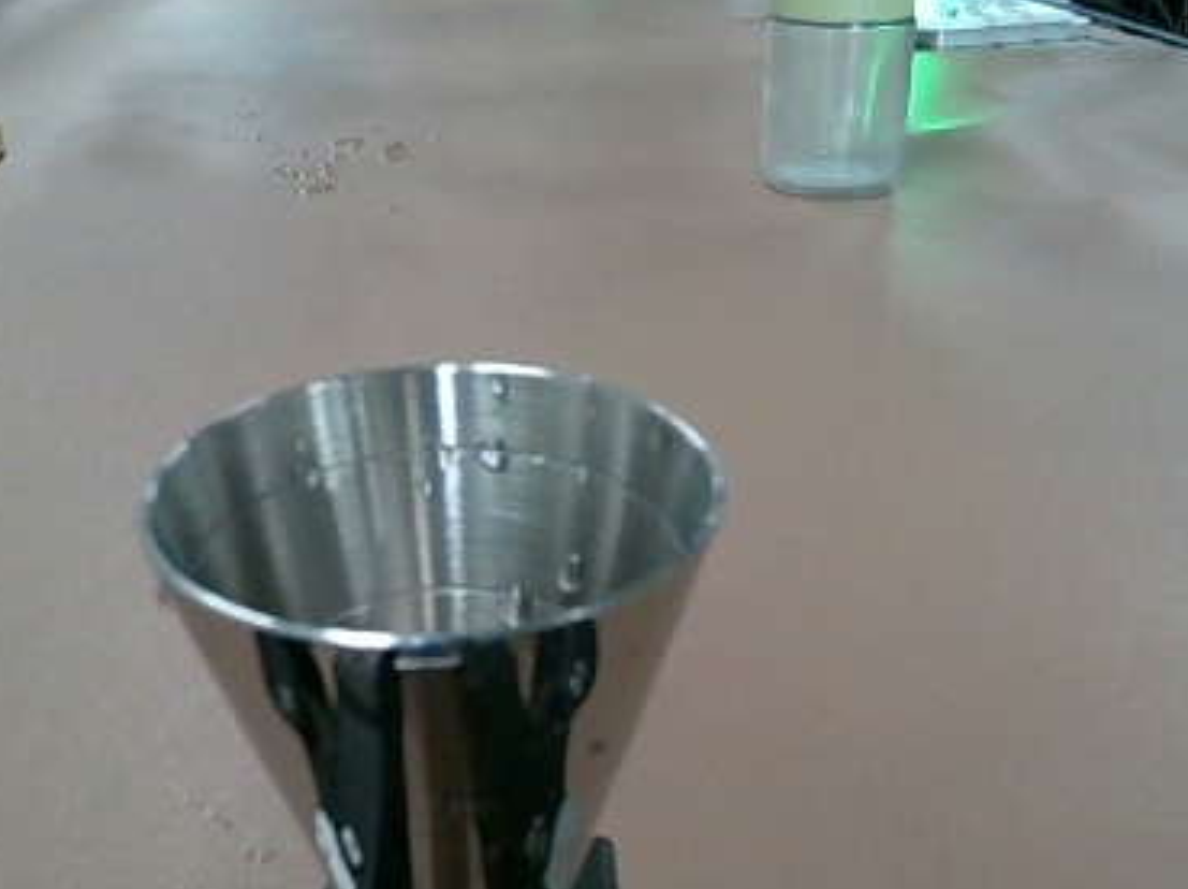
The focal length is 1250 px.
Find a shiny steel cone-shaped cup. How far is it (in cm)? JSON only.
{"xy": [426, 568], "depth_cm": 12.3}
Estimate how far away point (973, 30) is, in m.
1.03
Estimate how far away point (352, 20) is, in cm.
130.4
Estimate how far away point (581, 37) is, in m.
1.15
